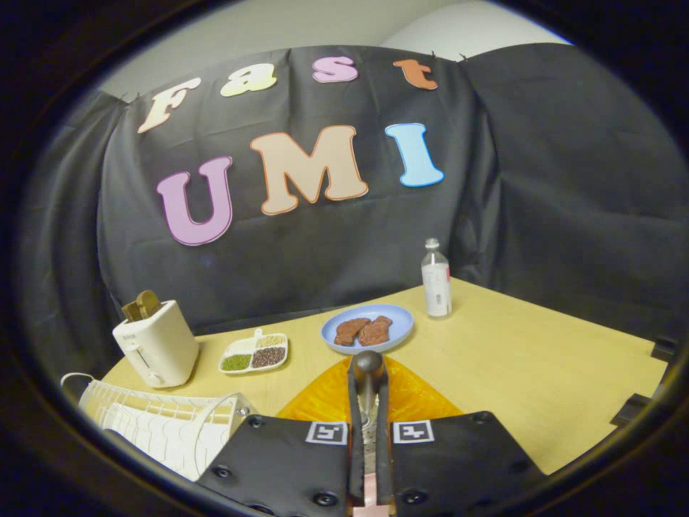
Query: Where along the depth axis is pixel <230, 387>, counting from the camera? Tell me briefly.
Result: 35.5 cm.
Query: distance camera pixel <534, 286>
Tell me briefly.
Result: Roughly 80.0 cm from the viewpoint.
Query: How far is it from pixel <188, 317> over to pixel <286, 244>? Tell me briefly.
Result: Straight line: 50.4 cm.
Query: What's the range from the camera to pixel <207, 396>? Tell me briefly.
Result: Close to 31.7 cm.
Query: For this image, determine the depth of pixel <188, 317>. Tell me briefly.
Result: Roughly 71.8 cm.
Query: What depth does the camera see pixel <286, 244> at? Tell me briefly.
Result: I'd say 75.9 cm.
